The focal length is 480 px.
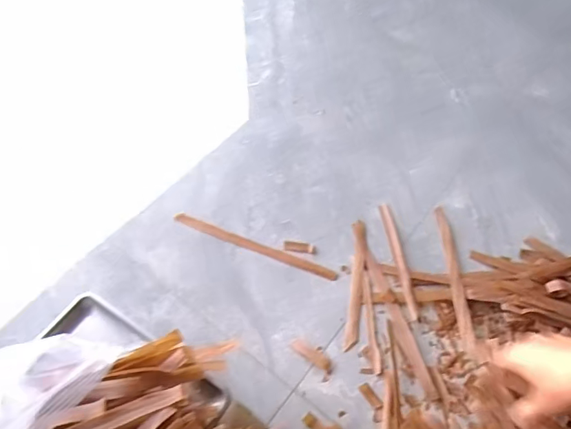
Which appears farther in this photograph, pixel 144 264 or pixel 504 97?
pixel 504 97

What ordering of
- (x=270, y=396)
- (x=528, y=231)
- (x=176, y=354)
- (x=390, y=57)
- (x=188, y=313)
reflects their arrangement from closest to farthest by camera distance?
1. (x=176, y=354)
2. (x=270, y=396)
3. (x=188, y=313)
4. (x=528, y=231)
5. (x=390, y=57)

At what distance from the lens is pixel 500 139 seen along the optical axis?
3.018ft

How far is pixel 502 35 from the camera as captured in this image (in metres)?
1.110

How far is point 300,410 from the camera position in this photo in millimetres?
647

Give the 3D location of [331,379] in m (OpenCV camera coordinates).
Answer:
(0.065, 0.231, 0.671)

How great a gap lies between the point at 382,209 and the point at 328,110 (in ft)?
0.840

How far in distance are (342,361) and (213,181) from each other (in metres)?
0.388

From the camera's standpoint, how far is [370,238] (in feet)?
2.645

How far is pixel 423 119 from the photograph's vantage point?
964 millimetres

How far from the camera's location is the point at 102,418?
1.515ft

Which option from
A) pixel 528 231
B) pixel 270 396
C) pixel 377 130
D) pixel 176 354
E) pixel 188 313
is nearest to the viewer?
pixel 176 354

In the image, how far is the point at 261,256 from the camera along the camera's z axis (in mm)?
785

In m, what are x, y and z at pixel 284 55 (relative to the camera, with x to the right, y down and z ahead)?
(-0.002, -0.356, 1.071)

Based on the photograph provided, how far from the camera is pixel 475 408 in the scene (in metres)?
0.608

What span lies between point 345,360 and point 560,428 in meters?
0.275

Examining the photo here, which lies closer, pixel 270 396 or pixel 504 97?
pixel 270 396

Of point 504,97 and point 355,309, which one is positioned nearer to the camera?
point 355,309

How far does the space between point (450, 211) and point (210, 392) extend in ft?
1.660

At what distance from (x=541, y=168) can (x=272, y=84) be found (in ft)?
1.806

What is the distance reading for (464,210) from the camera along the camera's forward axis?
2.735ft

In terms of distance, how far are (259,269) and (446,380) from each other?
31.9 cm

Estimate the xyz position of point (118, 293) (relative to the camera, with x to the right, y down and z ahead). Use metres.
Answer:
(-0.261, 0.124, 0.750)
